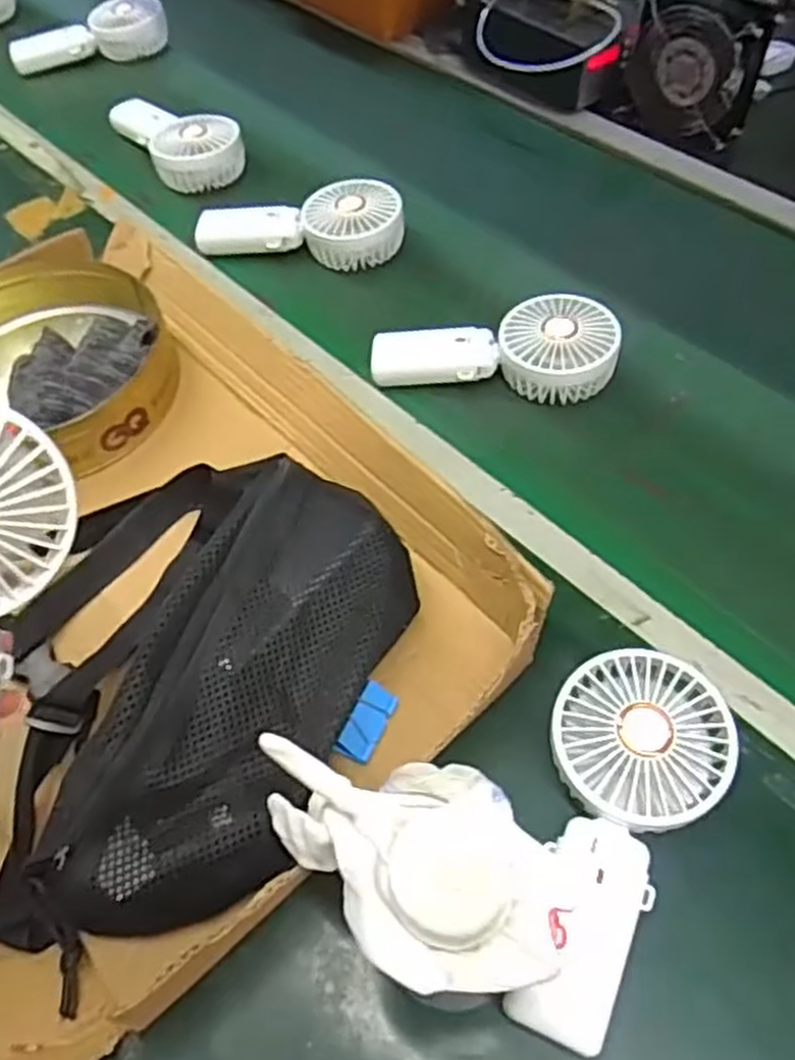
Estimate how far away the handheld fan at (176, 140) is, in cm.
80.7
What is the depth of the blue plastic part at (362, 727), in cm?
44.6
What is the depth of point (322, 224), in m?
0.696
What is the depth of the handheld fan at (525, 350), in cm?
61.2
